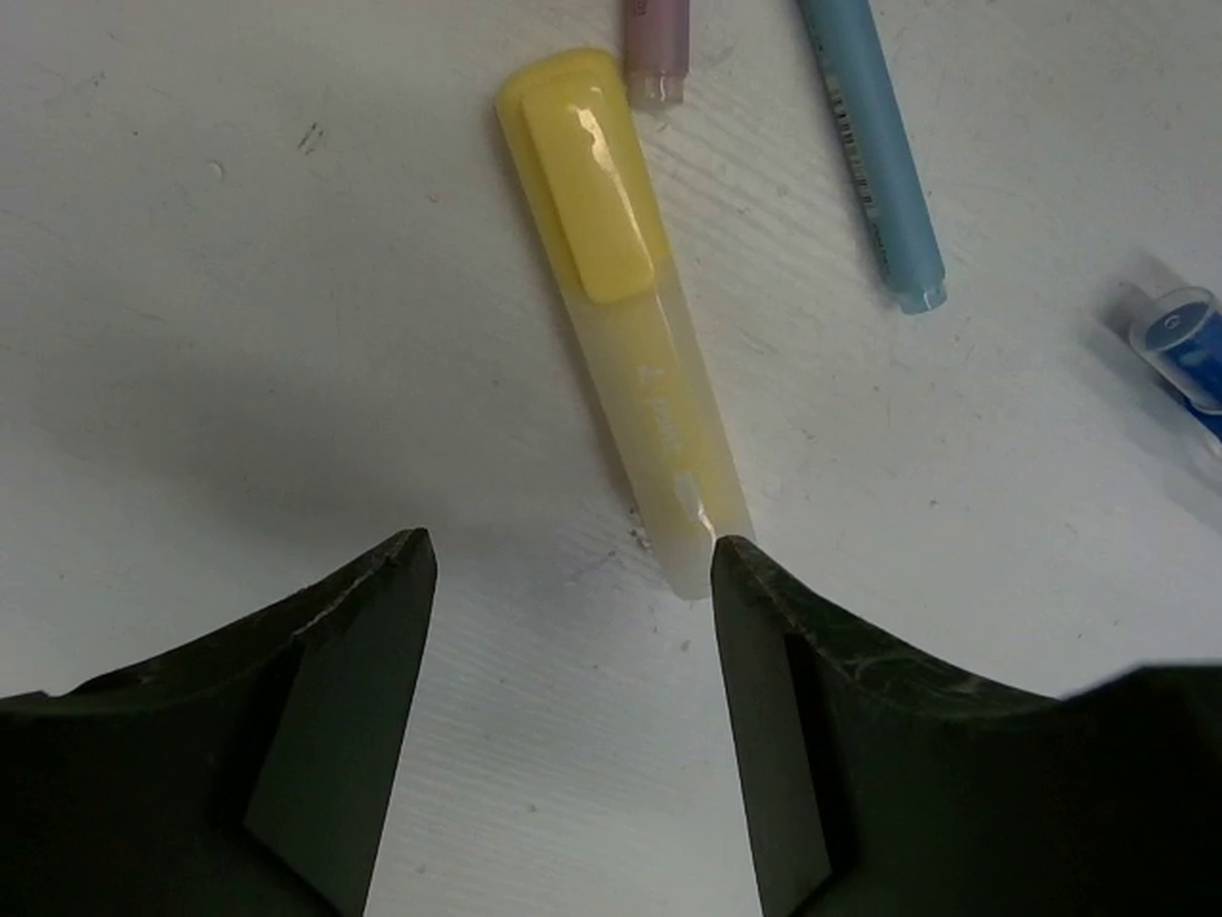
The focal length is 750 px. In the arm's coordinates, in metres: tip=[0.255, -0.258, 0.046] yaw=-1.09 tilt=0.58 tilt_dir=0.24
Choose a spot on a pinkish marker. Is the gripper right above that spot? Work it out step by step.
Pinkish marker: pixel (655, 48)
Where the gripper would land: (555, 497)
Offset right in the picture ≈ 0.020 m
Offset up in the picture ≈ 0.093 m
Picture right, in the arm's axes = (cos(yaw), sin(yaw)) = (cos(-1.09), sin(-1.09)) = (0.462, -0.887)
Picture up, in the arm's axes = (-sin(yaw), cos(yaw)) = (0.887, 0.462)
Move = offset right × picture right + offset up × picture up = 0.020 × (0.462, -0.887) + 0.093 × (0.887, 0.462) = (0.092, 0.025) m
Goal = tip + move = (0.255, -0.258) + (0.092, 0.025) = (0.347, -0.233) m
Length of the move = √(0.092² + 0.025²) = 0.095 m
Lined up (within 0.02 m)? 0.095 ≥ 0.02, so no
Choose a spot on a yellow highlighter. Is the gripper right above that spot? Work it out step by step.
Yellow highlighter: pixel (619, 325)
Where the gripper would land: (555, 497)
Offset right in the picture ≈ 0.013 m
Offset up in the picture ≈ 0.042 m
Picture right, in the arm's axes = (cos(yaw), sin(yaw)) = (cos(-1.09), sin(-1.09)) = (0.462, -0.887)
Picture up, in the arm's axes = (-sin(yaw), cos(yaw)) = (0.887, 0.462)
Move = offset right × picture right + offset up × picture up = 0.013 × (0.462, -0.887) + 0.042 × (0.887, 0.462) = (0.043, 0.008) m
Goal = tip + move = (0.255, -0.258) + (0.043, 0.008) = (0.298, -0.250) m
Length of the move = √(0.043² + 0.008²) = 0.044 m
Lined up (within 0.02 m)? 0.044 ≥ 0.02, so no
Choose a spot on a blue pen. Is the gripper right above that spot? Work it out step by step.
Blue pen: pixel (869, 134)
Where the gripper would land: (555, 497)
Offset right in the picture ≈ 0.064 m
Offset up in the picture ≈ 0.079 m
Picture right, in the arm's axes = (cos(yaw), sin(yaw)) = (cos(-1.09), sin(-1.09)) = (0.462, -0.887)
Picture up, in the arm's axes = (-sin(yaw), cos(yaw)) = (0.887, 0.462)
Move = offset right × picture right + offset up × picture up = 0.064 × (0.462, -0.887) + 0.079 × (0.887, 0.462) = (0.100, -0.020) m
Goal = tip + move = (0.255, -0.258) + (0.100, -0.020) = (0.355, -0.278) m
Length of the move = √(0.100² + (-0.020)²) = 0.102 m
Lined up (within 0.02 m)? 0.102 ≥ 0.02, so no
